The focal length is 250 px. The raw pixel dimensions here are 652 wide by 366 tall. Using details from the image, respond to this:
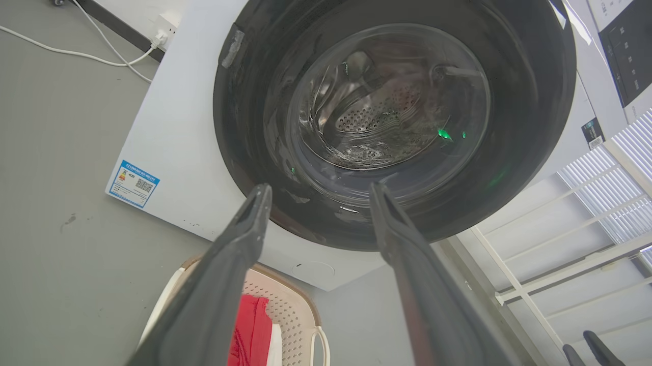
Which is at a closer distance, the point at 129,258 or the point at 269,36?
the point at 269,36

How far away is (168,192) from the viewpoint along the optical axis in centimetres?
49.7

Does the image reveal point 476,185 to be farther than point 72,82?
No

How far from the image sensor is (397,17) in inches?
11.70

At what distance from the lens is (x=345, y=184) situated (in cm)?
49.2

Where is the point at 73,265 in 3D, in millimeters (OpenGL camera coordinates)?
(-431, -155, -407)

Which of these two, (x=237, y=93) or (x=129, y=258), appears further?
(x=129, y=258)

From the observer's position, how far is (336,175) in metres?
0.489

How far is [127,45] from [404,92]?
103.8 cm

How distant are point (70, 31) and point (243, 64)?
0.892 m

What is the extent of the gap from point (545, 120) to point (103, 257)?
765 mm

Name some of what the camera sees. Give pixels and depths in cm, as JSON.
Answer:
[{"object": "basket", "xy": [291, 310], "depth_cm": 52.8}]

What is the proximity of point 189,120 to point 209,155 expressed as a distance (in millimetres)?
67

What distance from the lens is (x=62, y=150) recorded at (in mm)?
518

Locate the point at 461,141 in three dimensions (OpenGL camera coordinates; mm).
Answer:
(228, 57, -421)

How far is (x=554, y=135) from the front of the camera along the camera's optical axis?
355 mm

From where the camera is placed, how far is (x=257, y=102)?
35.1cm

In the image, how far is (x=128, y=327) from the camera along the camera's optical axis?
1.333ft
